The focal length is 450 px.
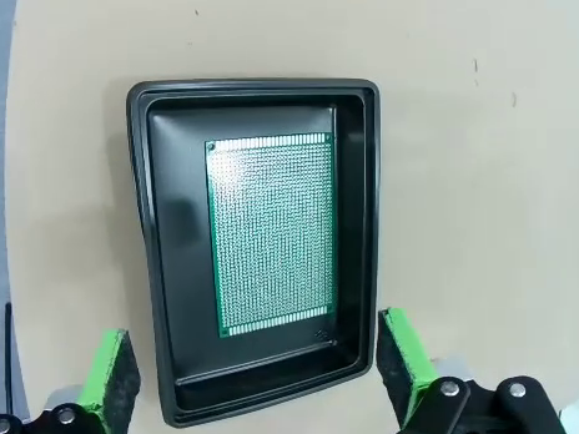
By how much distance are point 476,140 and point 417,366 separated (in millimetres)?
267

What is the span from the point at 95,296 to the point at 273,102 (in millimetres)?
147

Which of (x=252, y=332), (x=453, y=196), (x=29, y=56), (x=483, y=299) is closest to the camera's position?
(x=29, y=56)

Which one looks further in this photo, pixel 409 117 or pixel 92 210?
pixel 409 117

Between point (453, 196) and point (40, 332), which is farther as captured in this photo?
point (453, 196)

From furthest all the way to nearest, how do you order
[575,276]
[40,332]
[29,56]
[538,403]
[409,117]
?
[575,276] > [409,117] > [40,332] > [29,56] > [538,403]

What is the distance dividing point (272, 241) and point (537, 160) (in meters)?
0.276

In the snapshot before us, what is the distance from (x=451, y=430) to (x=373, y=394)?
27.0cm

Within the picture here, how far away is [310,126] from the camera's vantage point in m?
0.265

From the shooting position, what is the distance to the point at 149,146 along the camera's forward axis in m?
0.207

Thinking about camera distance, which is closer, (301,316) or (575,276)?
(301,316)

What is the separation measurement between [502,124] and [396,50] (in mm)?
129

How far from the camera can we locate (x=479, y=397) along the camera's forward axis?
0.105 m

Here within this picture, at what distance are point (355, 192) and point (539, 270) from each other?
27.4cm

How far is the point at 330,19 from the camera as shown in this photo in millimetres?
260

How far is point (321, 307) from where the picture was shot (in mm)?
298

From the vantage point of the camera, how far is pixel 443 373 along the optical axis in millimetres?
113

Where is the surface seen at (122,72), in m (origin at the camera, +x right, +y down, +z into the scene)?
(-0.086, -0.074, 0.214)

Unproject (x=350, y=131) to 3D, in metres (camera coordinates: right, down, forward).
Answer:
(0.036, -0.051, 0.264)

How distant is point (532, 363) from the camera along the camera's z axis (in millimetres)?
455

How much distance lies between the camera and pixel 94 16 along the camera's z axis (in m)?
0.201

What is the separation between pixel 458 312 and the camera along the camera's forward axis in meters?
0.368

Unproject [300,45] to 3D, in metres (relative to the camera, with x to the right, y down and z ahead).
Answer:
(0.007, -0.102, 0.254)
